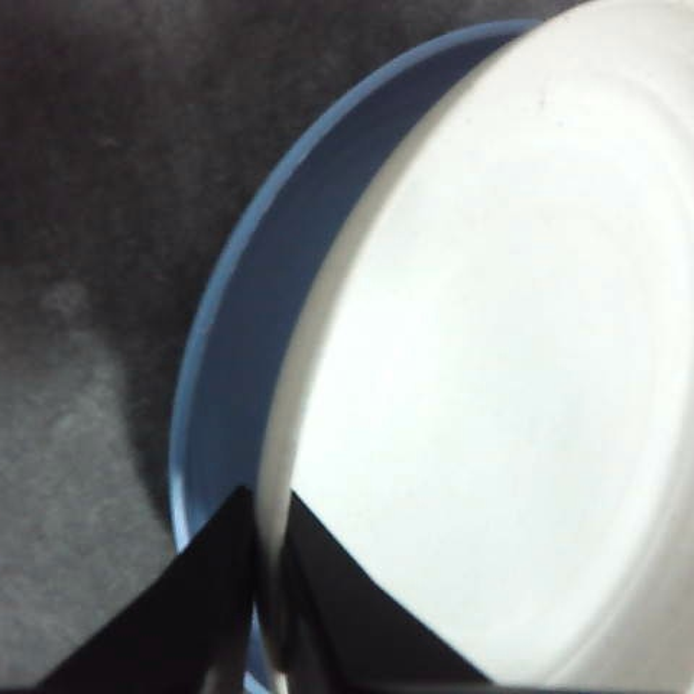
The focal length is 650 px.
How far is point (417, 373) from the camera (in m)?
0.13
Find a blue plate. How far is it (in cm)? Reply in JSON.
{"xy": [242, 320], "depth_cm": 14.9}
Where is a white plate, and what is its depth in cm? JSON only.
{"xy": [515, 376], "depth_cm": 15.3}
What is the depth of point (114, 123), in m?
0.15
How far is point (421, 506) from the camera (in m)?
0.14
